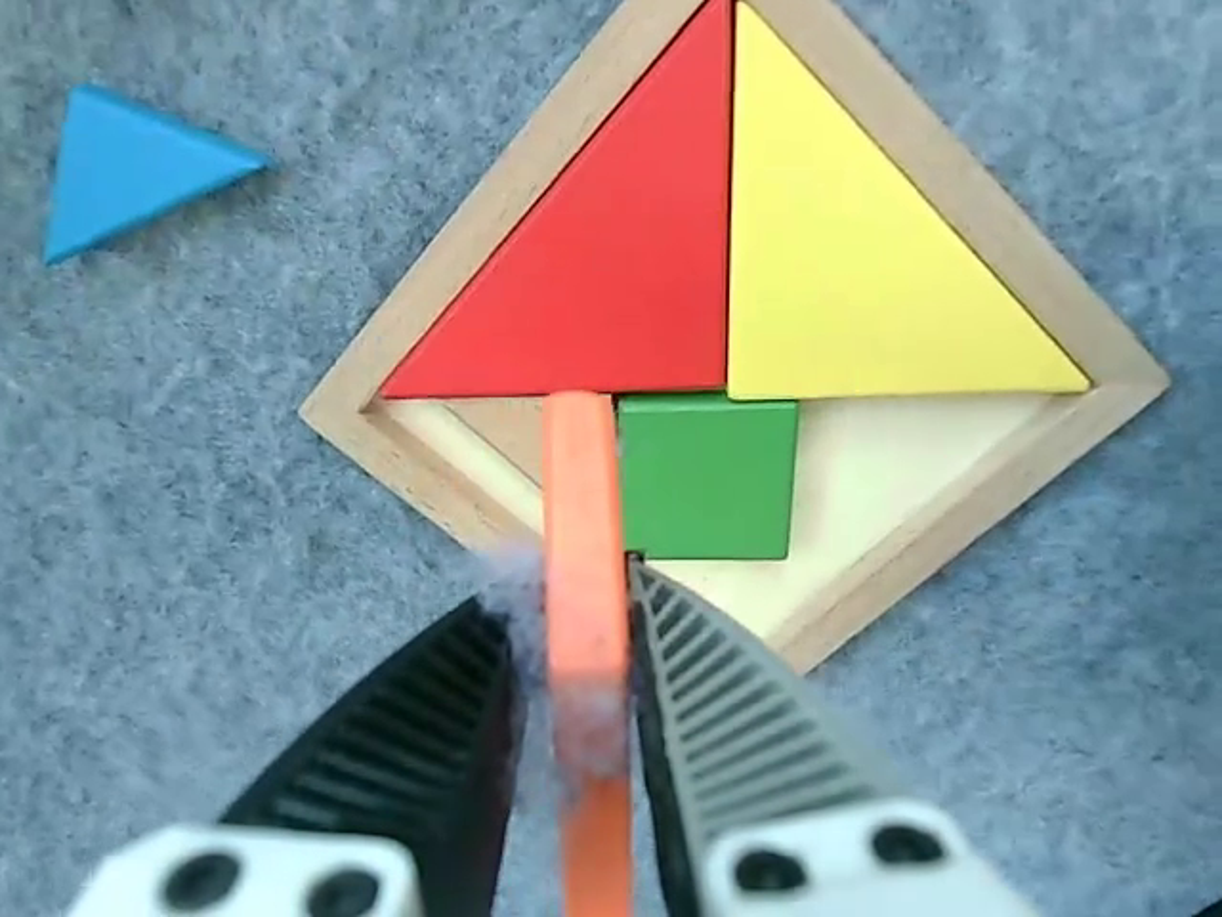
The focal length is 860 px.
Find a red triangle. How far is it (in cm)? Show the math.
Position in the image: (600, 297)
Edges: (549, 190), (724, 338)
Size in pixels = √((724 - 549)² + (338 - 190)²) = 229 px
Actual size ≈ 4.1 cm
Distance from the camera = focal length · actual size / size in pixels = 860 · 4.1 / 229 = 15.4 cm
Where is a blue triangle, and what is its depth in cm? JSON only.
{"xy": [134, 163], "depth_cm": 15.3}
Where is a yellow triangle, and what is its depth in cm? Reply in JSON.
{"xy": [860, 295], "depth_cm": 15.7}
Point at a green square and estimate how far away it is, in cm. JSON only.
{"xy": [707, 459], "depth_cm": 17.1}
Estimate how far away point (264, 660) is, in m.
0.20
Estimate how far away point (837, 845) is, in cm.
7.5
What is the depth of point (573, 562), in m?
0.12
